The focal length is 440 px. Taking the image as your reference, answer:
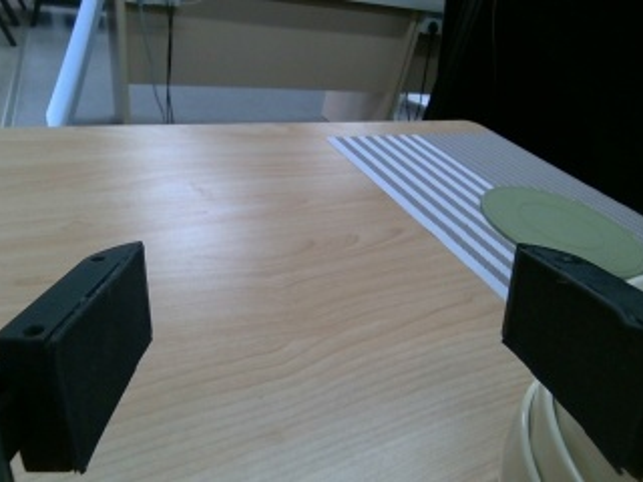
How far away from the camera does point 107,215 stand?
335mm

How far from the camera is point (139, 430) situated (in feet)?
0.676

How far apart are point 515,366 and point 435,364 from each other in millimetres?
57

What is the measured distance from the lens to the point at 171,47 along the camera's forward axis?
4.792 ft

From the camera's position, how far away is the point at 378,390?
0.257m

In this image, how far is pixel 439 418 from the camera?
0.250 meters

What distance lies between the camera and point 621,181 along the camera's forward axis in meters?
1.162

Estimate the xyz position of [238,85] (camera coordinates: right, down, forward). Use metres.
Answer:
(-0.323, -0.600, 1.660)

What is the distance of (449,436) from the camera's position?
24.2 centimetres

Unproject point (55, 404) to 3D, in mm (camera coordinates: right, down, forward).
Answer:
(-39, 24, 61)

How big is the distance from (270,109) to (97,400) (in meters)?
2.577

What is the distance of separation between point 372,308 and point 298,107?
246.2cm

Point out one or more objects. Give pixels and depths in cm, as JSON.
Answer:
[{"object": "bowl", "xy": [555, 444], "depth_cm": 15.3}]

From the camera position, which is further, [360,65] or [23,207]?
[360,65]

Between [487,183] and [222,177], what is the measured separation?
0.311m

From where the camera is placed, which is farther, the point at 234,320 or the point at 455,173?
the point at 455,173

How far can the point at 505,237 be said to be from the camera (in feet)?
1.412

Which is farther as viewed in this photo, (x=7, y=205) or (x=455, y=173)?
(x=455, y=173)
